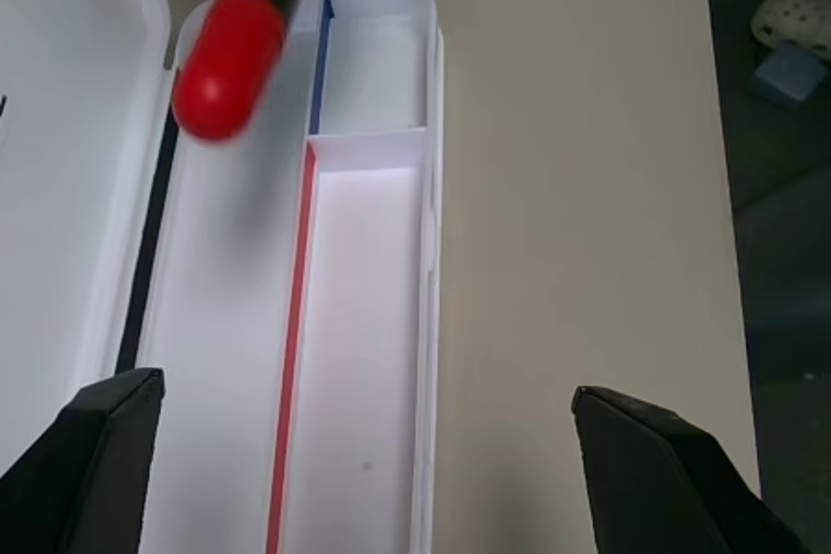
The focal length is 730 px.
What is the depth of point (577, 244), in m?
0.200
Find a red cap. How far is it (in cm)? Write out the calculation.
Position in the image: (239, 45)
Endpoints: (195, 50), (265, 82)
Size in the image = √((265 - 195)² + (82 - 50)²) = 77 px
Physical size ≈ 1.5 cm
Distance from the camera = focal length · physical size / size in the image = 730 · 1.5 / 77 = 14.2 cm
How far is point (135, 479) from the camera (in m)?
0.107
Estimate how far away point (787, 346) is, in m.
0.374
